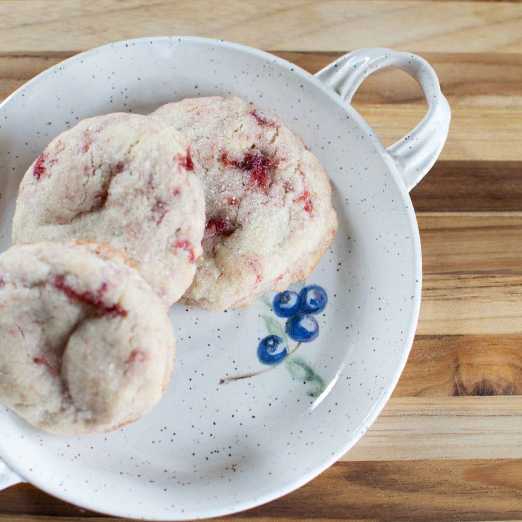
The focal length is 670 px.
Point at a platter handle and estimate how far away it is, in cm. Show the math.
Position in the image: (428, 128)
Endpoints: (356, 51), (437, 156)
Apparent span = sqrt((437 - 356)^2 + (156 - 51)^2) = 133 px
Actual span: about 5.5 cm
Distance from the camera = focal length * actual span / apparent span = 670 * 5.5 / 133 = 27.7 cm
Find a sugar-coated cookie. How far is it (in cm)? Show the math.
Position in the image: (251, 201)
Endpoints: (230, 98), (270, 287)
Apparent span = sqrt((270 - 230)^2 + (287 - 98)^2) = 193 px
Actual span: about 7.5 cm
Distance from the camera = focal length * actual span / apparent span = 670 * 7.5 / 193 = 26.0 cm
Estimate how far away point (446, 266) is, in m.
0.30
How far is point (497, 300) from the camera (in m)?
0.30
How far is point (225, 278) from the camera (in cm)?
25.3
